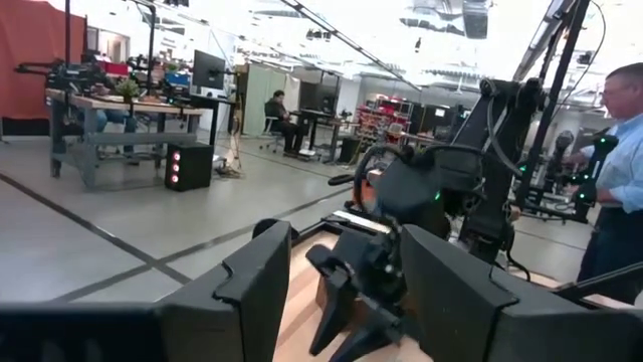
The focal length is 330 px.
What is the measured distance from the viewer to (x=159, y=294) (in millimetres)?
1879

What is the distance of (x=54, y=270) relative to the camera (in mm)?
1905

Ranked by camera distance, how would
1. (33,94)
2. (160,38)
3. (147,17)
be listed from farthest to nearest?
(160,38) → (147,17) → (33,94)

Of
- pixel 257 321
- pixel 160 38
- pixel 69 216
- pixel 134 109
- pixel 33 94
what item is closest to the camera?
pixel 257 321

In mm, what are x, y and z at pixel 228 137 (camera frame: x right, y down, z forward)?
(-1584, -773, 5420)

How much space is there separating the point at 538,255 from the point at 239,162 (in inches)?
158.62

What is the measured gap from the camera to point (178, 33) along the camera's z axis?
4.936 m

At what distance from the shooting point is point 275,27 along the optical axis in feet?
18.570

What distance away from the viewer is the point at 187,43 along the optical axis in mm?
5066

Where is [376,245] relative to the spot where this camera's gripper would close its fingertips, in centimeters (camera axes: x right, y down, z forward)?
(4.0, 4.0, 20.0)

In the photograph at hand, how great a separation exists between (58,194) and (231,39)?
3678mm

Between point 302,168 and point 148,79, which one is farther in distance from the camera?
point 302,168

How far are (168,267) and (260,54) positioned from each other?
15.043 ft

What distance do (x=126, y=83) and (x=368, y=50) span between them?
12.492 feet

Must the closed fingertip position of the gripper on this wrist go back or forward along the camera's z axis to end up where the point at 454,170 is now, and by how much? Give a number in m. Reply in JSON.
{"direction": "forward", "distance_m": 0.270}

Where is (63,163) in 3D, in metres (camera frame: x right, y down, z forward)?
(-2.911, -0.227, 3.607)

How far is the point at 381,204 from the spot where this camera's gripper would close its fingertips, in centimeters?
22.5

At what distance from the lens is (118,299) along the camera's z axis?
5.828ft

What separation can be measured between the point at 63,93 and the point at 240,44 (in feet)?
10.329

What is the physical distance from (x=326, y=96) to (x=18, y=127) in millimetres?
4072

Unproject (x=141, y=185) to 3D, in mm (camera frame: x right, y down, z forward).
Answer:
(-2046, 20, 3629)

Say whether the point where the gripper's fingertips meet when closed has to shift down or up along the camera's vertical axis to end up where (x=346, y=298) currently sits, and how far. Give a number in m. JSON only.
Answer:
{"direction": "down", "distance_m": 0.108}

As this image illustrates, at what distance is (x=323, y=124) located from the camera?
565.4cm

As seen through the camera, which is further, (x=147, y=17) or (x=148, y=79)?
(x=147, y=17)

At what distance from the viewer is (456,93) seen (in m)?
5.308

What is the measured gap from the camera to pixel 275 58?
581.3cm

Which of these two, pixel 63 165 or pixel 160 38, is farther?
pixel 160 38
